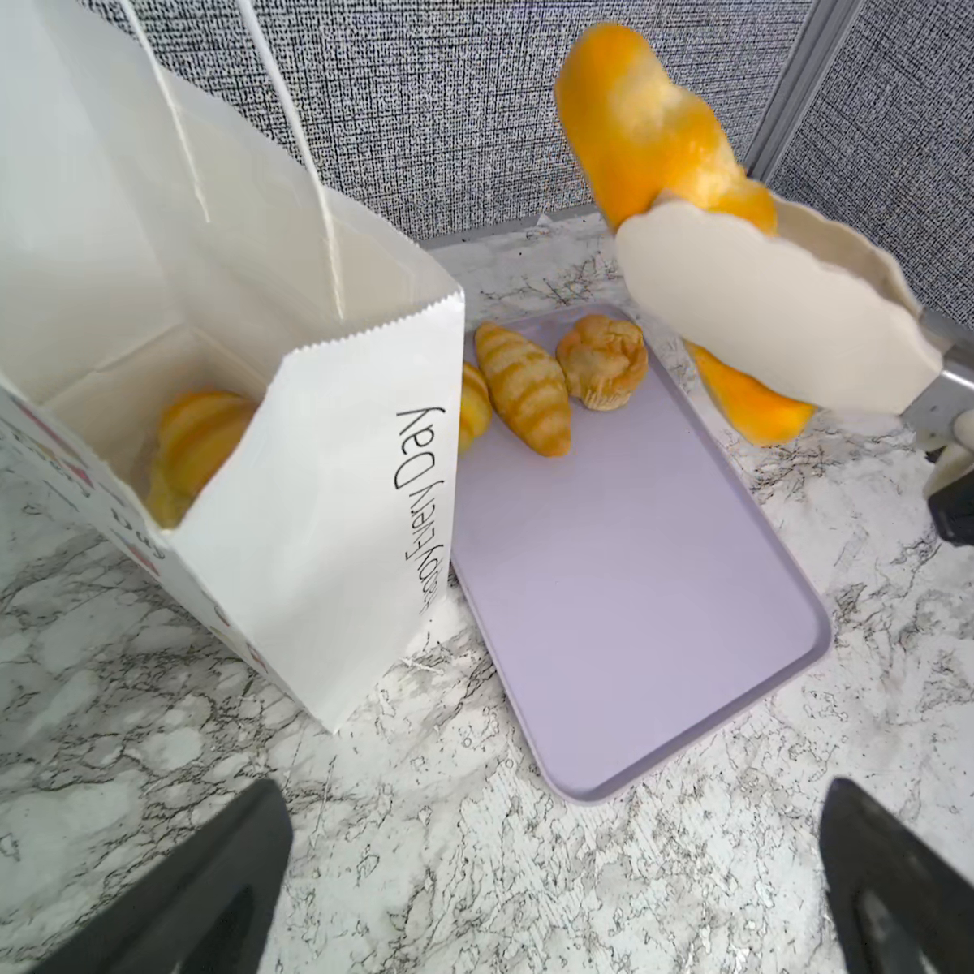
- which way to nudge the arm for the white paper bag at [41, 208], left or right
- My answer: left.
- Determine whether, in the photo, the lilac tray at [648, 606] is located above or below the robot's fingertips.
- In the photo, the lilac tray at [648, 606] is above the robot's fingertips.
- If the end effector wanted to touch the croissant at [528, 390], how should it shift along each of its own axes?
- The hand-frame displacement from the fingertips to the croissant at [528, 390] is 0.011 m left, 0.040 m down and 0.381 m forward.
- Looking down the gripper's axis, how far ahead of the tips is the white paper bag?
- Close to 0.209 m.
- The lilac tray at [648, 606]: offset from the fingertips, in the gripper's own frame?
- You'd move 0.082 m right, 0.175 m down and 0.285 m forward.
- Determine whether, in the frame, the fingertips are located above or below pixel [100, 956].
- In the frame, the fingertips are above pixel [100, 956].
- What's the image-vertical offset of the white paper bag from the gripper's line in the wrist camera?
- Go 0.088 m up.
